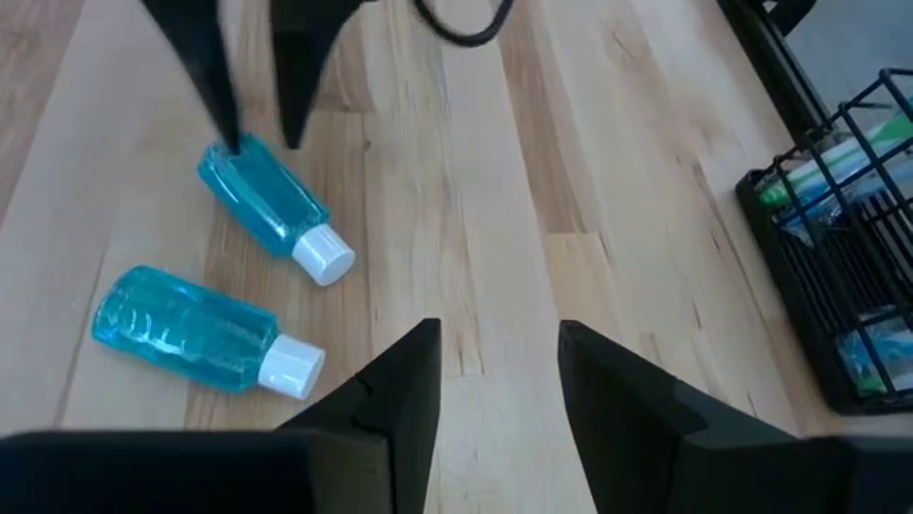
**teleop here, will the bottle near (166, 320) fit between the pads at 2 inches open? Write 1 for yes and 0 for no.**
1

